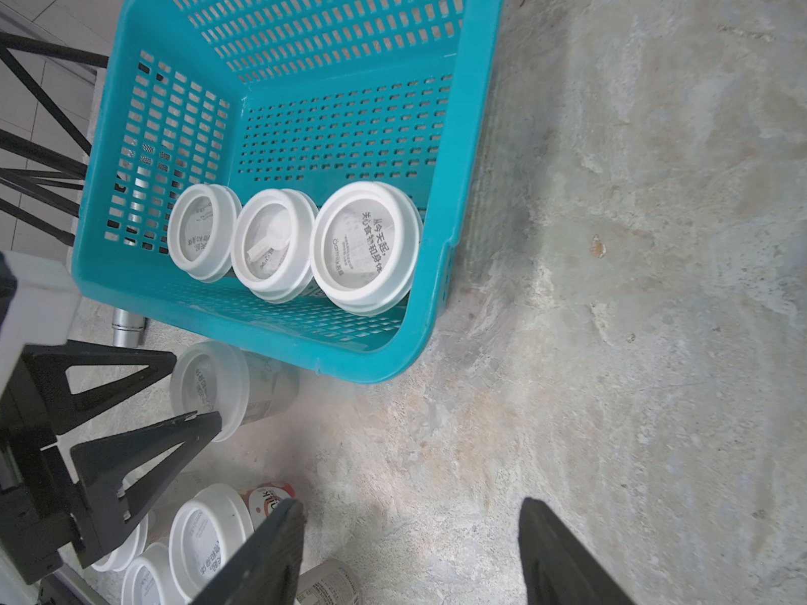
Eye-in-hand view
### Distance from the jaw tips to the teal basket at (309, 95) along the approach axis?
a. 331 mm
b. 706 mm
c. 483 mm
d. 226 mm
a

### Looking down from my wrist, is the teal basket at (309, 95) off to my left?
a. No
b. Yes
b

### In the wrist camera's image, what's the vertical gap between the teal basket at (309, 95) and the gripper's pointing direction?
a. up by 122 mm
b. down by 122 mm
a

